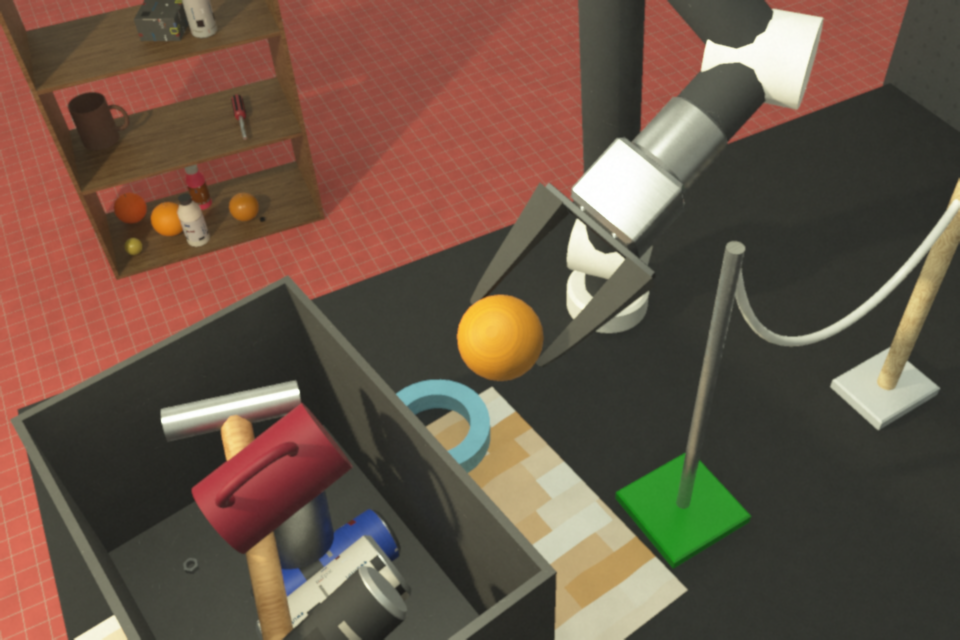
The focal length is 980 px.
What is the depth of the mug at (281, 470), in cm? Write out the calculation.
True size ≈ 11.1 cm
Edge pixels: (212, 525), (328, 434)
Size in the image = √((328 - 212)² + (525 - 434)²) = 147 px
Depth = focal length · true size / size in the image = 980 · 11.1 / 147 = 74.0 cm
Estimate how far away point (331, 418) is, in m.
1.000
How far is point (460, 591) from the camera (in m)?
0.907
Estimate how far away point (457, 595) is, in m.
0.907
